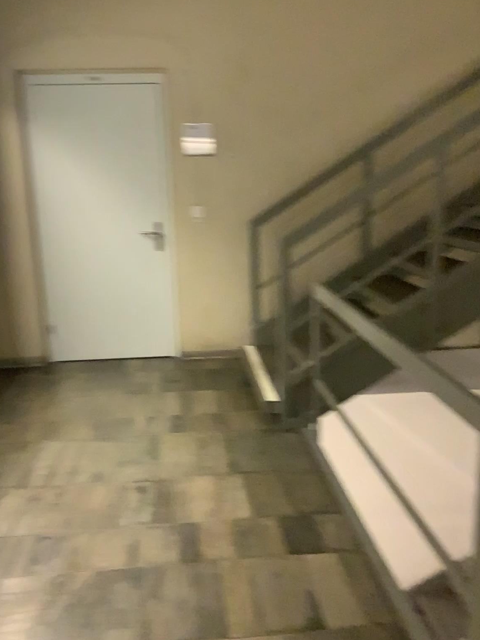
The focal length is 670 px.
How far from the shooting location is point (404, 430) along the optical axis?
274 cm

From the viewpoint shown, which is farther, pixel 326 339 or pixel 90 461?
pixel 326 339

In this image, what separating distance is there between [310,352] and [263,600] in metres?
2.38

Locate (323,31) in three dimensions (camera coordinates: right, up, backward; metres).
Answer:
(0.61, 2.11, -4.97)

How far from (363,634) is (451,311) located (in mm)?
2139

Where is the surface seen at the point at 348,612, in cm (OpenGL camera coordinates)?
(37, -101, -227)

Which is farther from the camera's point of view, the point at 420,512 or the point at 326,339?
the point at 326,339

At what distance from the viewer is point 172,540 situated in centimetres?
277

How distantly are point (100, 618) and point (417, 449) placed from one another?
51.8 inches

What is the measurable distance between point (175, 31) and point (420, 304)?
2678mm

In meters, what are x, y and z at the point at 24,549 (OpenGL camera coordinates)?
(-0.88, -0.94, -2.71)

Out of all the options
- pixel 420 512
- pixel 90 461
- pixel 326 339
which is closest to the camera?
pixel 420 512

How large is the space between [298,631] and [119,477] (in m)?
1.44

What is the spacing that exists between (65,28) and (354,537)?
13.2ft

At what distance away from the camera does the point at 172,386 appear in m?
4.77

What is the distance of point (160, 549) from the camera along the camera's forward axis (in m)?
2.70

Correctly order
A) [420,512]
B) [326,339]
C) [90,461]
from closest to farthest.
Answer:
[420,512] < [90,461] < [326,339]

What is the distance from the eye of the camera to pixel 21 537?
2805 millimetres

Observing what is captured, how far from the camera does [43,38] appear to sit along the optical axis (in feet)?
15.9

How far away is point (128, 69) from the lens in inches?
191

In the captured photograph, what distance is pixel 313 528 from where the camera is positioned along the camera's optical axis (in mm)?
2844

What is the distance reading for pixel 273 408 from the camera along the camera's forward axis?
4.18 m
